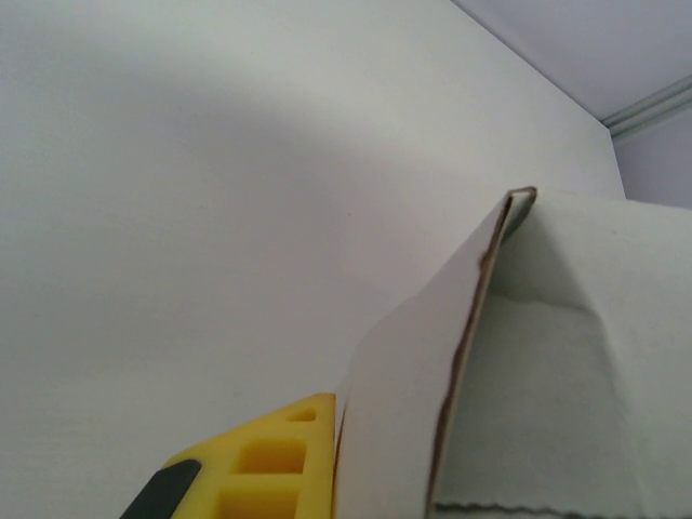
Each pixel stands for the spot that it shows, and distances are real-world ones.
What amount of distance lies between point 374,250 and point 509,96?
12.82 inches

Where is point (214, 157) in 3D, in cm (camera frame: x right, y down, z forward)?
(-7.6, -6.1, 25.2)

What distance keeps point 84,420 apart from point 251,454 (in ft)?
0.502

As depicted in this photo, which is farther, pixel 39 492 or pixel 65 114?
pixel 65 114

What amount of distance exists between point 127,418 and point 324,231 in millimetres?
158

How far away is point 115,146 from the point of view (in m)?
0.219

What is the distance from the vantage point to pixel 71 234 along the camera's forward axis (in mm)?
197

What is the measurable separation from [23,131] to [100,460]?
0.154 metres

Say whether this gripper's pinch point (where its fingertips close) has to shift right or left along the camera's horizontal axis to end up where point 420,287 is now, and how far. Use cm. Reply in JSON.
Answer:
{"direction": "right", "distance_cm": 5.8}

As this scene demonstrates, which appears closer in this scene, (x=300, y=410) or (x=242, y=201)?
(x=300, y=410)

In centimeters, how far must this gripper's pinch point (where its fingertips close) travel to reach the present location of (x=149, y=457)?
14.6

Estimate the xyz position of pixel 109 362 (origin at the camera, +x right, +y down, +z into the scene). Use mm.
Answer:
(-107, 47, 193)

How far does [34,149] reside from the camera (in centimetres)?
19.7

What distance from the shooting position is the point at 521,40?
0.610 meters

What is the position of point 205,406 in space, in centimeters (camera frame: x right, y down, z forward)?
(-6.9, 7.4, 21.4)

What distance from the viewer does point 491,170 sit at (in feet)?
1.431

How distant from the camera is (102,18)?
0.232 meters

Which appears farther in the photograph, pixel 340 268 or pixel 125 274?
pixel 340 268

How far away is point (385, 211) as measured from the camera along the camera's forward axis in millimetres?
327

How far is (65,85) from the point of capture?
0.695 ft

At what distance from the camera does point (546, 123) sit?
1.810 feet

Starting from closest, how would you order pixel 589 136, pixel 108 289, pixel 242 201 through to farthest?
1. pixel 108 289
2. pixel 242 201
3. pixel 589 136

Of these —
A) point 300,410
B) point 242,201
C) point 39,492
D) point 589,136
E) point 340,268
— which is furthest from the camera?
point 589,136

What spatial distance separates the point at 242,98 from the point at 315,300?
0.138 m

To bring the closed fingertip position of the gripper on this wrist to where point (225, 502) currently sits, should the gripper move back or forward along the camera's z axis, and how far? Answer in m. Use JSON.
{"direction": "back", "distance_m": 0.035}

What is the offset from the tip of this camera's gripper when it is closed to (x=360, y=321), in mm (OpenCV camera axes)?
(10, 7, 192)

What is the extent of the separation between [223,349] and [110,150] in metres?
0.119
